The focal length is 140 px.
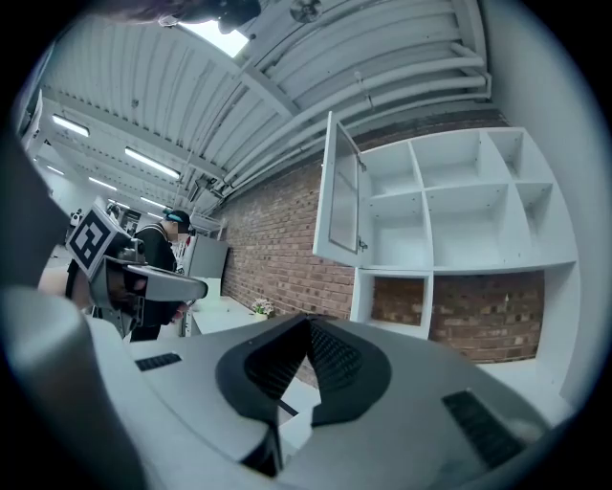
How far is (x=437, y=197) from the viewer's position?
19.15 inches

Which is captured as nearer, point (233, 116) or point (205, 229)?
point (233, 116)

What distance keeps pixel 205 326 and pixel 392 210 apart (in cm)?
134.6

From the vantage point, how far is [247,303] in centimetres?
151.1

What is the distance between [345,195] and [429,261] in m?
0.39

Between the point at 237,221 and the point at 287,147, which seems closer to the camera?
the point at 287,147

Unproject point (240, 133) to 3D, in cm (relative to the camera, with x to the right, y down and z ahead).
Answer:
(-91.3, -150.2, 160.4)

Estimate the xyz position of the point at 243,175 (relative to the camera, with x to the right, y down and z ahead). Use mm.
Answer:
(-948, -1000, 1939)

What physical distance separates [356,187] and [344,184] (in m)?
0.12

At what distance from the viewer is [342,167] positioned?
20.75 inches

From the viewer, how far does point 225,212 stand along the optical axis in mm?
2808

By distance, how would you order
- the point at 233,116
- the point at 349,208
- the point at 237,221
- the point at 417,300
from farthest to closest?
the point at 237,221, the point at 233,116, the point at 417,300, the point at 349,208

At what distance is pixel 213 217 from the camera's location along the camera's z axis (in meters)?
3.40

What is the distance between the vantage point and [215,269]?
1.89 m

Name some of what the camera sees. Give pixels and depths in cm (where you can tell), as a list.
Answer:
- door (339,202): 48.0 cm
- cabinet (458,202)

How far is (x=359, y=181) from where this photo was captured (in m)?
0.65

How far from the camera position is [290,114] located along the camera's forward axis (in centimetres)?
116.7

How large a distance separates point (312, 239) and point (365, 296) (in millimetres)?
662
